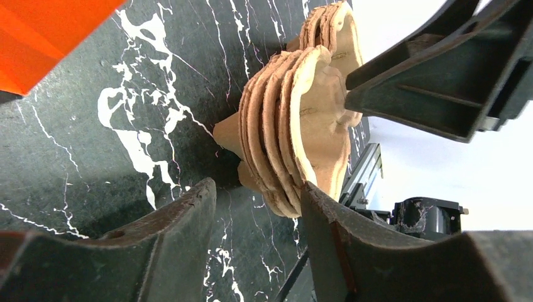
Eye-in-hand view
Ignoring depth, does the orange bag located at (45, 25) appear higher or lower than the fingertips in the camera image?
higher

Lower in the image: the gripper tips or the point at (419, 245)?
the point at (419, 245)

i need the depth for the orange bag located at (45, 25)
6.2 cm

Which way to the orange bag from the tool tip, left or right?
left

